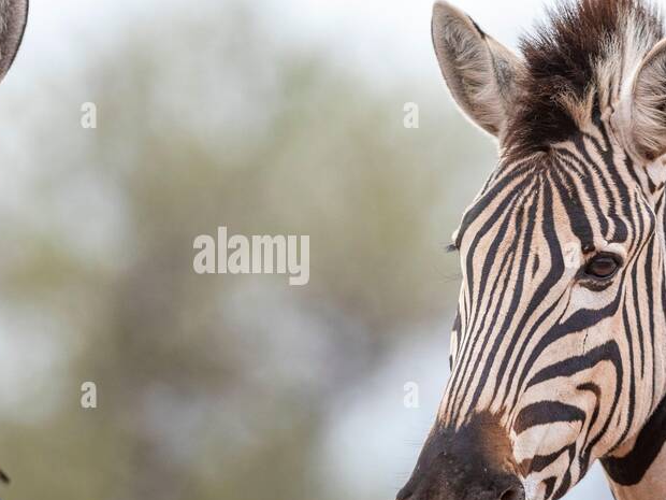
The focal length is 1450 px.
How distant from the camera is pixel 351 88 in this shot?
27.6 meters

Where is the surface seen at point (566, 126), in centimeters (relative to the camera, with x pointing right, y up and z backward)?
(85, 45, -539)

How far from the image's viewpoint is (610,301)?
5082mm

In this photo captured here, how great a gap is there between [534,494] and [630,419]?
0.48 metres

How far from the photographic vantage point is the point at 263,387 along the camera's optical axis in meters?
25.9

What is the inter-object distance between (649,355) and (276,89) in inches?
908

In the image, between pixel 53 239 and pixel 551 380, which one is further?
pixel 53 239

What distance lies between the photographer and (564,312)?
5.04 meters

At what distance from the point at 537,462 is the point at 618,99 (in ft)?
4.66

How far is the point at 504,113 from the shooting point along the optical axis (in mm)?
5613

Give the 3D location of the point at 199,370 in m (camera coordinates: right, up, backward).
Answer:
(-2.36, -2.12, -25.45)

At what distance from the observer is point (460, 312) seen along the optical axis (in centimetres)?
522

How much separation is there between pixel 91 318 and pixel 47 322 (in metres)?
0.81

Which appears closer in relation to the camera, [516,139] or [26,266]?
[516,139]

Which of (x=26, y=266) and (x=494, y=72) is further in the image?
(x=26, y=266)

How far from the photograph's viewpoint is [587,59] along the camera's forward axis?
17.9ft

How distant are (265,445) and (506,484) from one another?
70.2ft

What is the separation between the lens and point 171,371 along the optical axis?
25.7 metres

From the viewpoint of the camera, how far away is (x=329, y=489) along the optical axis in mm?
25937

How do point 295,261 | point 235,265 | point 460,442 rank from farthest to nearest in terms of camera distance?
point 295,261, point 235,265, point 460,442

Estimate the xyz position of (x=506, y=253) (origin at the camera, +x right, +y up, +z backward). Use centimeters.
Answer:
(61, -1, -516)

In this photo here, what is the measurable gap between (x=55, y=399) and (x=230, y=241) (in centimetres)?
448

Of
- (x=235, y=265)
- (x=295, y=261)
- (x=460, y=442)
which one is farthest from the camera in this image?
(x=295, y=261)
